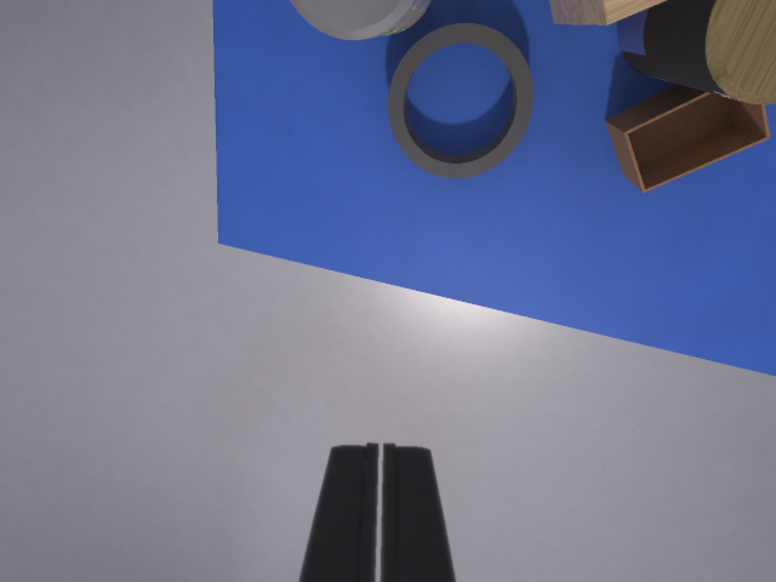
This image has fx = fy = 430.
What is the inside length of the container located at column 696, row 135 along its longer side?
69 millimeters
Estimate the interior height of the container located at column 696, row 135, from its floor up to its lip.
39 millimeters
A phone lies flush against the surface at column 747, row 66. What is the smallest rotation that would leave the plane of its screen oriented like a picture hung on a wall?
90°
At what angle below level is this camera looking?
57°
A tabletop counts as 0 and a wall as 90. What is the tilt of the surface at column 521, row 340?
0°
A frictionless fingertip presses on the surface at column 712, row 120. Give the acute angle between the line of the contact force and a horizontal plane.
90°
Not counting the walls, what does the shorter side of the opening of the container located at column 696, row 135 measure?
41 millimeters
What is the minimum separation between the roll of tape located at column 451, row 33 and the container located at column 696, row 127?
56 millimeters
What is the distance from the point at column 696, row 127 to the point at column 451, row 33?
184 millimeters
